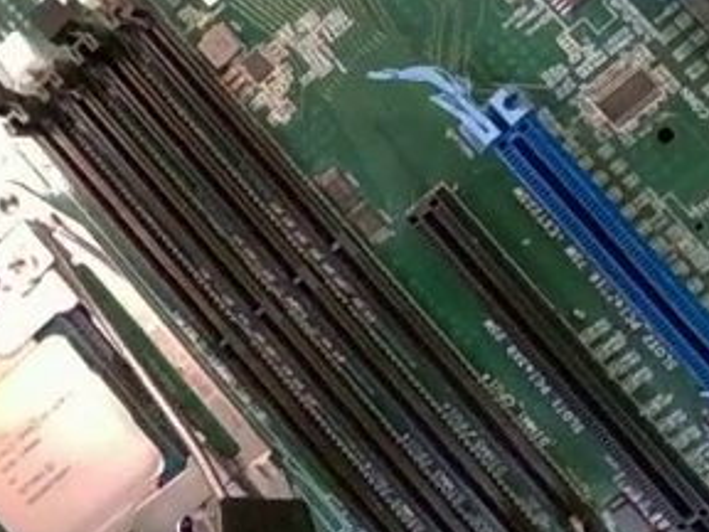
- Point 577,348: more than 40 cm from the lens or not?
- Nope.
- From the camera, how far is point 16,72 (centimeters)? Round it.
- Approx. 18 cm.
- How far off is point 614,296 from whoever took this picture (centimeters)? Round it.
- Approx. 19 cm.
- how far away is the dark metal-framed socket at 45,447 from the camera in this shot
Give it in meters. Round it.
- Approx. 0.20 m.
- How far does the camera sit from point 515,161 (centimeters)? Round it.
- Approx. 18 cm.
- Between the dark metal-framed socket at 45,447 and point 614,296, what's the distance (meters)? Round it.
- Approx. 0.12 m.
